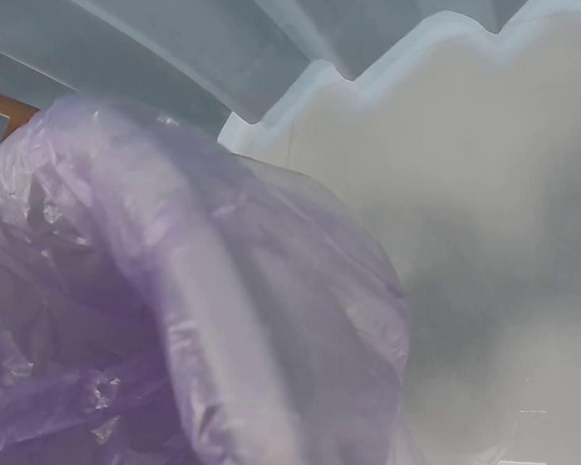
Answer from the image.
Input: In this photo, does the spot at 136,71 lie less than 45 in from the point the shot was taken from? (Y/N)
Output: Y
Input: From the spot at 320,107, how far is the spot at 399,214 in inches? A rough figure will do.
Output: about 11 in
Input: Which is nearer in depth, the spot at 471,326 or the spot at 320,107?
Output: the spot at 471,326
Input: 9.8 in — is the spot at 399,214 closer than that to the camera? (Y/N)
Output: N
Input: Is the spot at 492,232 in front of the spot at 535,443, as seen from the camera? (Y/N)
Output: N
Input: If I'm looking through this camera, how far away is the spot at 501,206 in inches? A rough figure will do.
Output: about 11 in
Input: How far does the spot at 471,326 sit from the spot at 501,206 in inches? A rough figure will do.
Output: about 5 in
